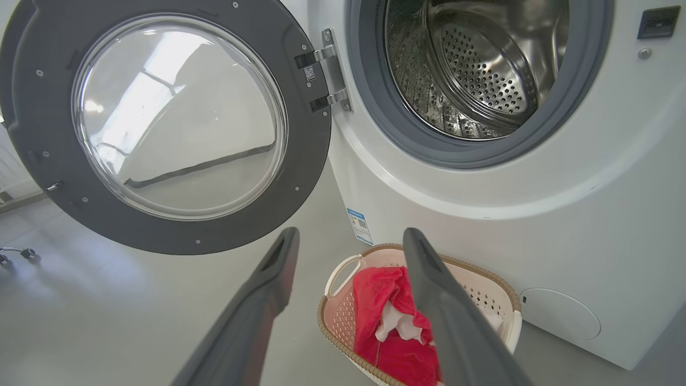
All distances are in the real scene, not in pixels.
<question>how far between pixel (552, 298) and pixel (589, 133)</question>
<answer>approximately 23.6 cm</answer>
<question>Depth estimate for pixel (133, 69), please.</question>
<answer>approximately 32.1 cm</answer>
<question>I want the one farther from the camera, pixel (599, 343) or pixel (566, 145).</question>
<answer>pixel (599, 343)</answer>
<question>Need to know if pixel (100, 16) is further from the camera than pixel (149, 191).</question>
<answer>no</answer>
<question>Tell me how far into the scene pixel (552, 298) sits, measured from the camera.</question>
<answer>approximately 35.2 cm</answer>
<question>Depth reading at pixel (589, 133)?</question>
<answer>approximately 24.5 cm</answer>
<question>Kindly provide the distance between pixel (566, 145) and pixel (599, 343).</question>
<answer>approximately 28.4 cm</answer>
